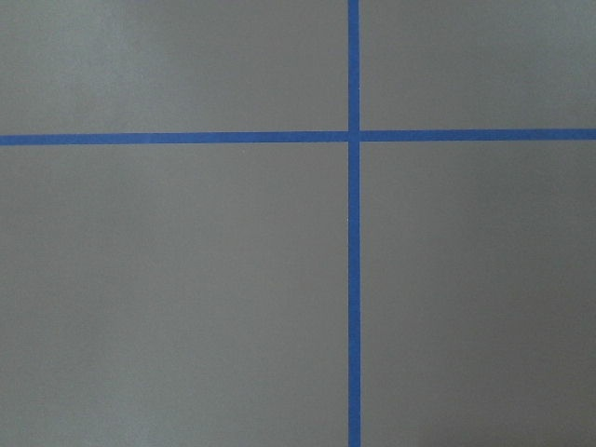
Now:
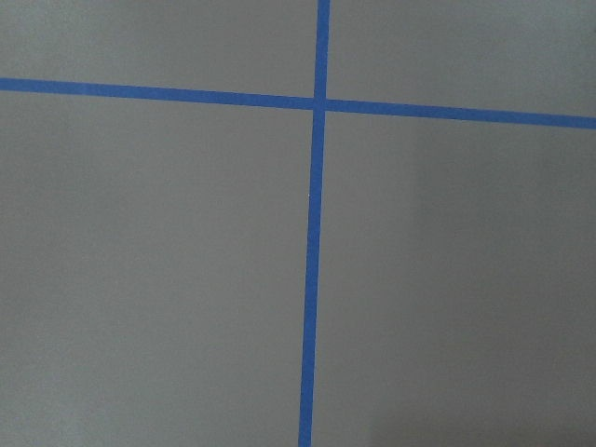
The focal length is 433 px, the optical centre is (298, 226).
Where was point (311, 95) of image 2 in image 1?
[345, 128]
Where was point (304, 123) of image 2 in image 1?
[340, 154]
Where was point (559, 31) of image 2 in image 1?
[586, 48]
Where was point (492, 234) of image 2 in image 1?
[531, 249]
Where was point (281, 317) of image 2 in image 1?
[327, 335]
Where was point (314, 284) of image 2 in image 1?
[356, 303]
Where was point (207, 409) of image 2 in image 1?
[261, 423]
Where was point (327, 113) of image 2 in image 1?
[361, 143]
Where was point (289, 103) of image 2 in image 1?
[325, 137]
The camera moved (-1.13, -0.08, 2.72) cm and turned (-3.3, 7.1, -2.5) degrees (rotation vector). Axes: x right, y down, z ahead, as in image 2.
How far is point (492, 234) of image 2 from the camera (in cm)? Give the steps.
In image 1: (531, 249)
Lens distortion: small
With the camera's turn undone = (531, 249) rotated by (3.3, -7.1, 2.5) degrees = (465, 232)
Disparity in x = 465 - 492 = -27 px
Pixels from centre = 465 - 298 = 167 px
Depth = (focal length * move right - pixels from centre * move ahead) / disparity = (433 * (-1.13) - 167 * 2.72) / (-27) = (-489.29 - 454.24) / (-27) = -943.53 / (-27) = 34.9 cm
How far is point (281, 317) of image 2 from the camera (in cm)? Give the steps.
In image 1: (327, 335)
Lens distortion: small
With the camera's turn undone = (327, 335) rotated by (3.3, -7.1, 2.5) degrees = (269, 309)
Disparity in x = 269 - 281 = -12 px
Pixels from centre = 269 - 298 = -29 px
Depth = (focal length * move right - pixels from centre * move ahead) / disparity = (433 * (-1.13) - (-29) * 2.72) / (-12) = (-489.29 - (-78.88)) / (-12) = -410.41 / (-12) = 34.2 cm
